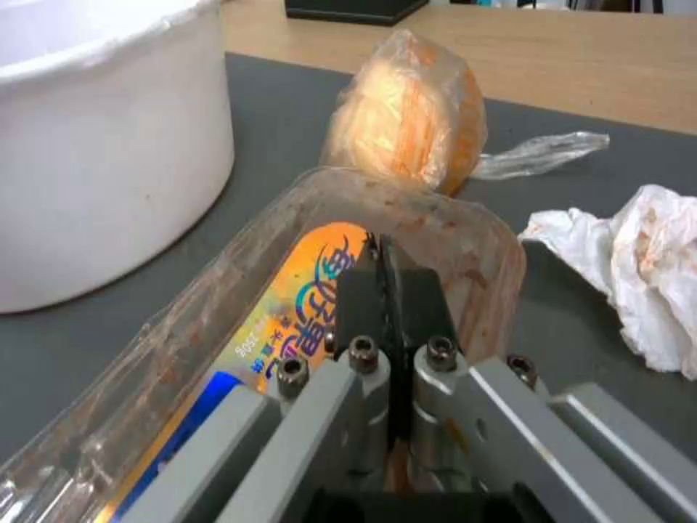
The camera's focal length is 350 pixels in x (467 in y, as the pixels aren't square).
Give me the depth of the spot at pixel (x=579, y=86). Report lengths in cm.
Roughly 30.8 centimeters.

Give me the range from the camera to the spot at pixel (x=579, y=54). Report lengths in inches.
Roughly 14.0 inches.

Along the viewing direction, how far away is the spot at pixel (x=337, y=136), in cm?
Roughly 21.1 centimeters.

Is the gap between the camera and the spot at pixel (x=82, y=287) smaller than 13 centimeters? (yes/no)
No.

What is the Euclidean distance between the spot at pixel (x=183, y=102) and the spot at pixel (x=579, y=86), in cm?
Roughly 31.9 centimeters.

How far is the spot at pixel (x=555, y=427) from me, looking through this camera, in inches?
Roughly 2.5 inches.

